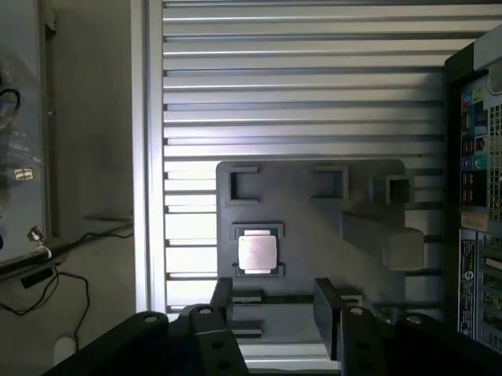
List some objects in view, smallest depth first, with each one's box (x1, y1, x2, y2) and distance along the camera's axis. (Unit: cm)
1. silver CPU chip: [238, 234, 278, 274], 33.8 cm
2. black cable: [0, 271, 59, 316], 120.8 cm

